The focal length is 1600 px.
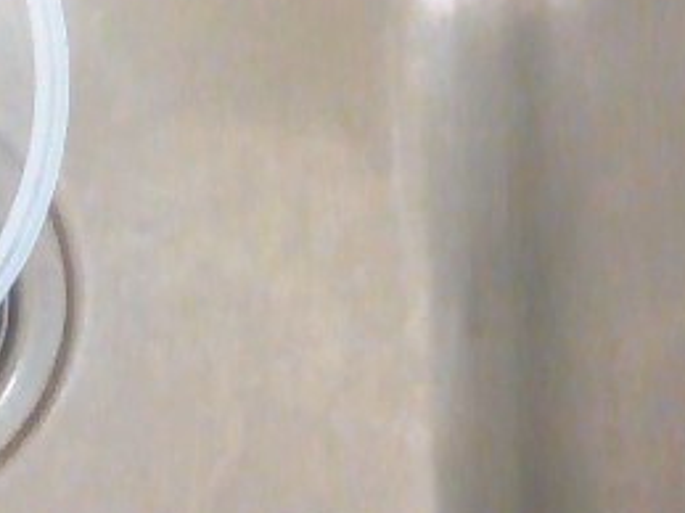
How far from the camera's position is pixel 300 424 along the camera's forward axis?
0.418 meters

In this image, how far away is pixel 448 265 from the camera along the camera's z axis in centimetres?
42.4

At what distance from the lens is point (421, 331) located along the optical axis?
1.386 ft

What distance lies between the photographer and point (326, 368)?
1.378 ft

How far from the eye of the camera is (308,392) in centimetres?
41.9

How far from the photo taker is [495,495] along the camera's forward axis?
0.415 metres

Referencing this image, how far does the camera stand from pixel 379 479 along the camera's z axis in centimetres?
41.7

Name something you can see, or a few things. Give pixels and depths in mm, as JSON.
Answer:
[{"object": "sink", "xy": [265, 456], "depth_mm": 416}]

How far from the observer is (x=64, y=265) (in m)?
0.419
